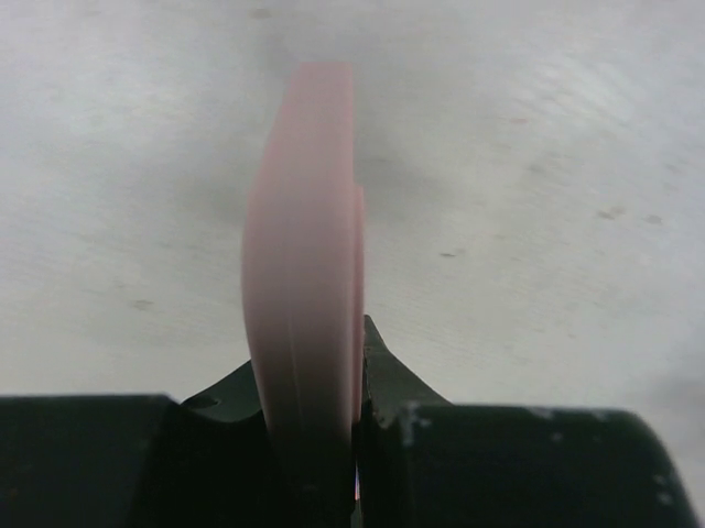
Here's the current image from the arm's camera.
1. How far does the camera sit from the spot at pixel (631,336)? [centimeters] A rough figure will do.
26 cm
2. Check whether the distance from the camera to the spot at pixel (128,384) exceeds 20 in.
no
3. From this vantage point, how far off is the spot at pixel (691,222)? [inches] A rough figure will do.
9 in
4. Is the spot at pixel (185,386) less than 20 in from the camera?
yes
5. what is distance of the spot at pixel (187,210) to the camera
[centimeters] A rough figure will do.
17 cm
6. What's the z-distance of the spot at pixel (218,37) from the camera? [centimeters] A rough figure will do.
14 cm
